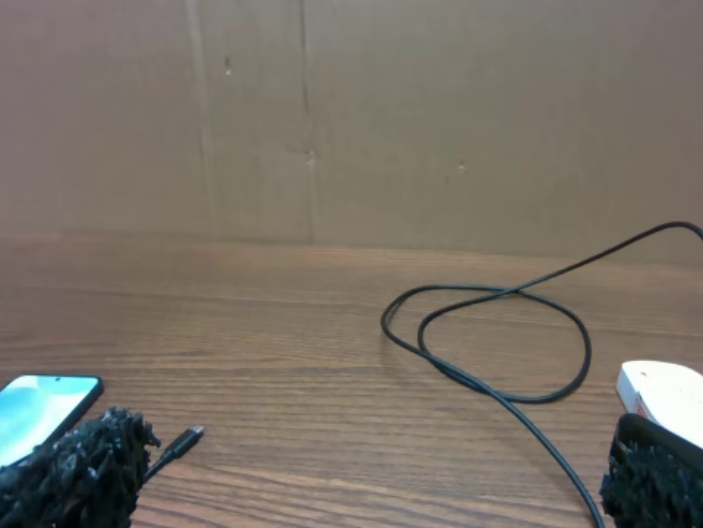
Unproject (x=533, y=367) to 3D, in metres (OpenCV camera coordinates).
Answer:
(0.158, 0.089, 0.401)

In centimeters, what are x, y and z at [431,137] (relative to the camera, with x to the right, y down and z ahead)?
(9.8, -15.4, 57.2)

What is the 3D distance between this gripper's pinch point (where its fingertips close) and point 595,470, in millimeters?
278

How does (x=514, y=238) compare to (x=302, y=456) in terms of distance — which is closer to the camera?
(x=302, y=456)

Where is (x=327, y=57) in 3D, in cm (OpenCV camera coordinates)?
(-2.8, -24.2, 55.9)

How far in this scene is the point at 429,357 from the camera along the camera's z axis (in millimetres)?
405

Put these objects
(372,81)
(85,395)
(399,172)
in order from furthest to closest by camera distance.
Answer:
(399,172), (372,81), (85,395)

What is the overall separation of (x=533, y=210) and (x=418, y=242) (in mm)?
153

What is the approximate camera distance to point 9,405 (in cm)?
37.3

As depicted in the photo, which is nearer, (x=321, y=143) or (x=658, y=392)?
(x=658, y=392)

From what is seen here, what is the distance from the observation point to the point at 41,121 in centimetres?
66.4

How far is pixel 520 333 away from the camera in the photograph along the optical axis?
0.445 m

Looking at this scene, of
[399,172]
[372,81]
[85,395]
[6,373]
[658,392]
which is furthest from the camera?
[399,172]

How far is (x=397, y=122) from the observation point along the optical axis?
1.878ft

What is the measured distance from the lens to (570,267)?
55.3cm

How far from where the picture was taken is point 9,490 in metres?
0.065

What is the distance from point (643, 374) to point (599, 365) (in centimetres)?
6.1

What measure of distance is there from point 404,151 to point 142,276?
1.148 ft

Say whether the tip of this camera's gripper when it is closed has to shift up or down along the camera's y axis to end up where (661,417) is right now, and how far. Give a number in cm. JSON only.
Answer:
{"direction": "down", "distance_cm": 5.9}

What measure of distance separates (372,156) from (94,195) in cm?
40.5

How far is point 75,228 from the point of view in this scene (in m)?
0.723

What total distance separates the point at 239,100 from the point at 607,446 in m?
0.537

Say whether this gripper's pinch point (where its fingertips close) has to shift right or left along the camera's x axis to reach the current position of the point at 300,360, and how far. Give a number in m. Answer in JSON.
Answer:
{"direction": "left", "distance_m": 0.050}

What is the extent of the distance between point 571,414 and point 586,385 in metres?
0.041

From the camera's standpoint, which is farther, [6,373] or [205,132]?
[205,132]

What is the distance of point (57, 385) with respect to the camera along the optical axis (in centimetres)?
39.3

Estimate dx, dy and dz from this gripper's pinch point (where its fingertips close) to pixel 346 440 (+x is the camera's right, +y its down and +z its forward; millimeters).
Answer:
(-9, 90, 242)
